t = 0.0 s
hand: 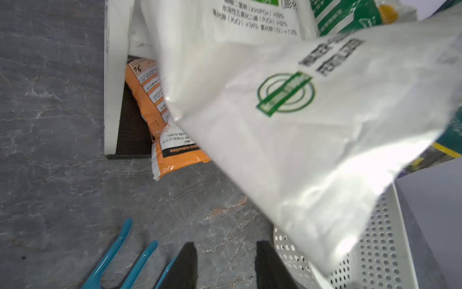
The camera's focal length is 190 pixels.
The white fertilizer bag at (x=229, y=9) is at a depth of 13 cm.
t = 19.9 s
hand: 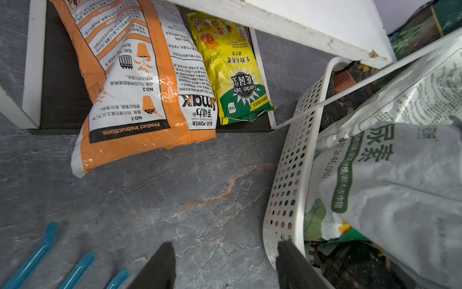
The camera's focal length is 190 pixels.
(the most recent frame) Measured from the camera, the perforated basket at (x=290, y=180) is 24 cm away.
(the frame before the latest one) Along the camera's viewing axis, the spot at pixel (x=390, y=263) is 34 cm out.
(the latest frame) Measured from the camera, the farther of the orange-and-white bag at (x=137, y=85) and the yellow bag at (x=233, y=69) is the yellow bag.
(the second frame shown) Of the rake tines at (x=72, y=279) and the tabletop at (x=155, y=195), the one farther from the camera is the tabletop.
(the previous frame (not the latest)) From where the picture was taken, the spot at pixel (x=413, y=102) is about 6 cm away.
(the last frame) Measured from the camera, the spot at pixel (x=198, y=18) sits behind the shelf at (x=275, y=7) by 14 cm.
